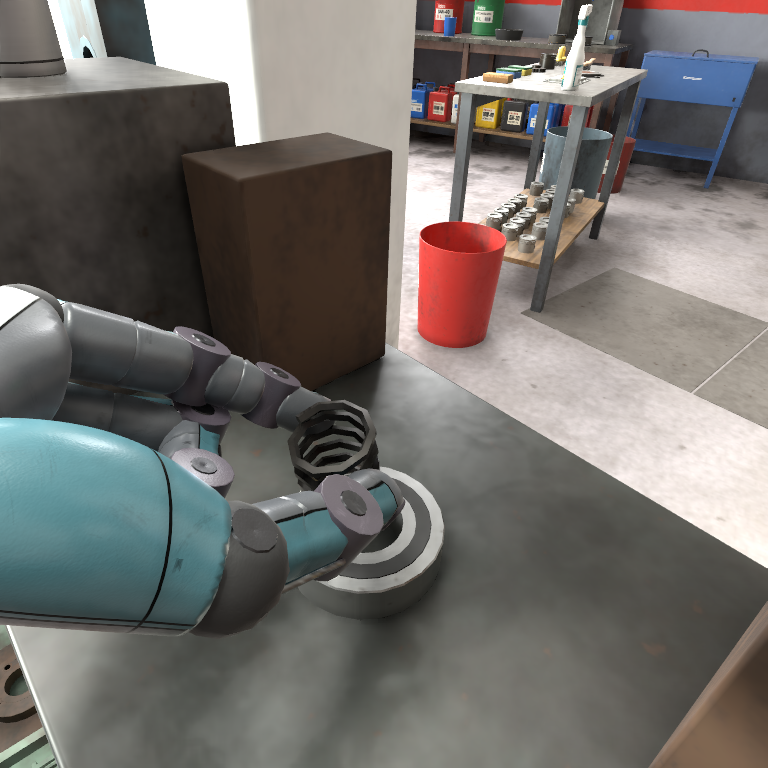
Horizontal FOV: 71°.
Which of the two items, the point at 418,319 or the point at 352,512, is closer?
the point at 352,512

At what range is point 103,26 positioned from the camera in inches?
15.00

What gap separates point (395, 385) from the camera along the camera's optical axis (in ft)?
1.182

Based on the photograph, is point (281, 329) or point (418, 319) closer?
point (281, 329)

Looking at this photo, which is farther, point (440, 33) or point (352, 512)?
point (440, 33)

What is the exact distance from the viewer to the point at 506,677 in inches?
8.18

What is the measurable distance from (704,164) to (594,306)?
3079 millimetres

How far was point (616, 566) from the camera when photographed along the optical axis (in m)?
0.250

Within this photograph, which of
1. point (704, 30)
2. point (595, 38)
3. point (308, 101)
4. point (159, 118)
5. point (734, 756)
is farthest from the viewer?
point (595, 38)

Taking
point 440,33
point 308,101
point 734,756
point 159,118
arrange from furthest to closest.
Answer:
point 440,33, point 308,101, point 159,118, point 734,756

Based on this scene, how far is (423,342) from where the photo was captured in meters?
2.263

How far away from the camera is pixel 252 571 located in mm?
117

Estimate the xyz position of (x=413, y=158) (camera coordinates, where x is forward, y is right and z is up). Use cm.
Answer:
(478.9, 26.2, 200.2)

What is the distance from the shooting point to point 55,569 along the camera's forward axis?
9.3cm

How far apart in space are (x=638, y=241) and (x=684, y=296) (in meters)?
0.749

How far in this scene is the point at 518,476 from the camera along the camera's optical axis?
0.969 feet

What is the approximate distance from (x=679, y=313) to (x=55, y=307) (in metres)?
2.827

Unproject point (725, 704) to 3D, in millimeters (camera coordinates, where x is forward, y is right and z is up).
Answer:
(136, 86, -81)

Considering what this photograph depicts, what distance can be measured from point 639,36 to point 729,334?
336.1cm

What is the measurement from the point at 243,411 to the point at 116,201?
16.1 centimetres

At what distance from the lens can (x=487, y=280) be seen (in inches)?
81.58

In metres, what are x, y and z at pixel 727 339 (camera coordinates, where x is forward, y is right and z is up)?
(2.353, 1.499, 0.194)

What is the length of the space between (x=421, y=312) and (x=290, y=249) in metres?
1.974
